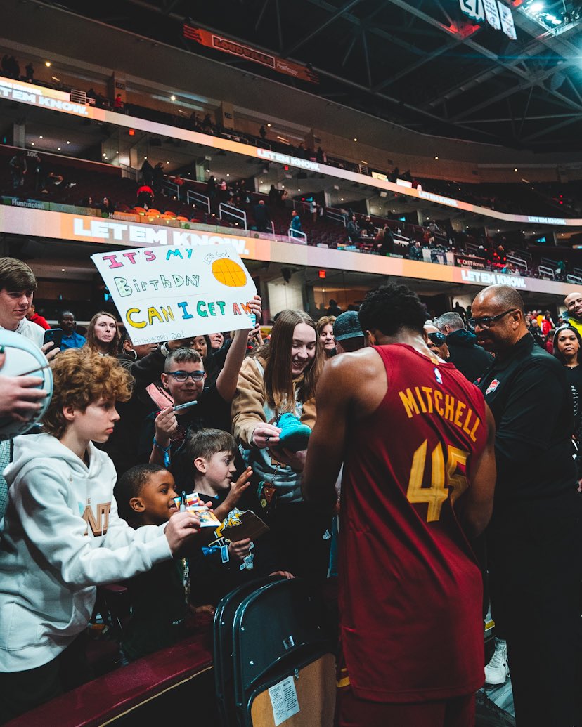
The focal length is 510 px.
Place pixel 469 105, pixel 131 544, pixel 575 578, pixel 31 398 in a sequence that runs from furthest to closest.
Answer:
pixel 469 105 → pixel 575 578 → pixel 131 544 → pixel 31 398

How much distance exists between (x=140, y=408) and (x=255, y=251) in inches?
492

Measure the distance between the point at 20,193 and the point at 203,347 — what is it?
13.2 m

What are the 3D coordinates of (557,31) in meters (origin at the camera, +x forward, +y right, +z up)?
(17.69, 9.32, 11.62)

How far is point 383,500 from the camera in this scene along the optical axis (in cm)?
129

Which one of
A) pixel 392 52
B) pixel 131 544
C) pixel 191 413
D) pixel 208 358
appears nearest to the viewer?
pixel 131 544

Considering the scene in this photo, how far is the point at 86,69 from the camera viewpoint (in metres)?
17.5

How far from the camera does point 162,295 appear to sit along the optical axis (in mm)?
2602

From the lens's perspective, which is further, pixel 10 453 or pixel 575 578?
pixel 575 578

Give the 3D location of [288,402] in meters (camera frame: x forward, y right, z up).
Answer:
(2.21, -0.01, -0.17)

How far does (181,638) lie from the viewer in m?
1.79

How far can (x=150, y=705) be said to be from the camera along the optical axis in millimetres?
1385

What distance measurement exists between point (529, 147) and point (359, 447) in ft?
108

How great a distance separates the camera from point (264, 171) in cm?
2059

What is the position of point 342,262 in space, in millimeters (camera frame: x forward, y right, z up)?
(16984, 1734, 3397)

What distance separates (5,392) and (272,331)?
1.37 meters

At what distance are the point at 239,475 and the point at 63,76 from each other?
19790mm

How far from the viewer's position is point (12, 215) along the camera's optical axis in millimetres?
11461

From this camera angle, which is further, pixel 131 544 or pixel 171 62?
pixel 171 62

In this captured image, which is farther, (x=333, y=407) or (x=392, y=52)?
(x=392, y=52)

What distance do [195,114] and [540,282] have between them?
651 inches

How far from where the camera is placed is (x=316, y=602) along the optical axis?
67.9 inches

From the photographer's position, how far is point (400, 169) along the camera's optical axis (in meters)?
25.9
